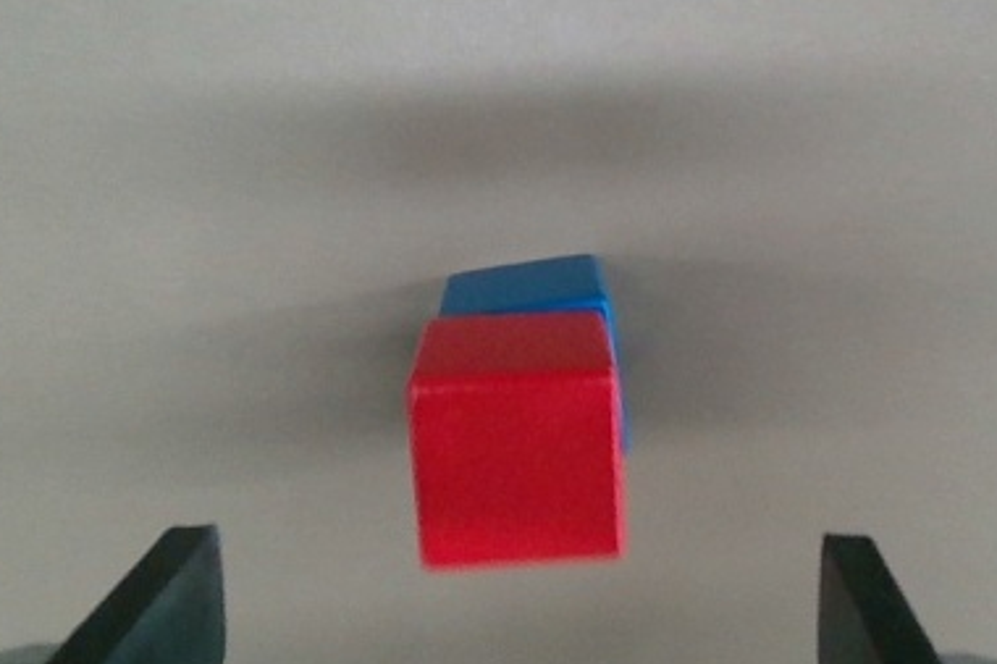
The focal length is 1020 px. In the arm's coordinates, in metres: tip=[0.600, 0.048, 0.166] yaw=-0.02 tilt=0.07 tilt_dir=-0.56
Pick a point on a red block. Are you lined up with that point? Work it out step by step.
Red block: at (518, 436)
Spot straight below the gripper: (527, 391)
Error right in the picture ≈ -0.002 m
Error up in the picture ≈ -0.011 m
Picture right, in the arm's axes = (cos(yaw), sin(yaw)) = (cos(-0.02), sin(-0.02)) = (1.000, -0.020)
Picture up, in the arm's axes = (-sin(yaw), cos(yaw)) = (0.020, 1.000)
Move = error right × picture right + error up × picture up = -0.002 × (1.000, -0.020) + (-0.011) × (0.020, 1.000) = (-0.002, -0.011) m
New position = tip + move = (0.600, 0.048) + (-0.002, -0.011) = (0.598, 0.037) m
Length of the move = √((-0.002)² + (-0.011)²) = 0.011 m
Lined up (within 0.02 m)? 0.011 < 0.02, so yes
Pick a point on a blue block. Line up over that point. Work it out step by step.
Blue block: at (528, 284)
Spot straight below the gripper: (527, 391)
Error right in the picture ≈ 0.001 m
Error up in the picture ≈ 0.007 m
Picture right, in the arm's axes = (cos(yaw), sin(yaw)) = (cos(-0.02), sin(-0.02)) = (1.000, -0.020)
Picture up, in the arm's axes = (-sin(yaw), cos(yaw)) = (0.020, 1.000)
Move = error right × picture right + error up × picture up = 0.001 × (1.000, -0.020) + 0.007 × (0.020, 1.000) = (0.001, 0.007) m
New position = tip + move = (0.600, 0.048) + (0.001, 0.007) = (0.601, 0.055) m
Length of the move = √(0.001² + 0.007²) = 0.007 m
Lined up before the move (within 0.02 m)? 0.007 < 0.02, so yes
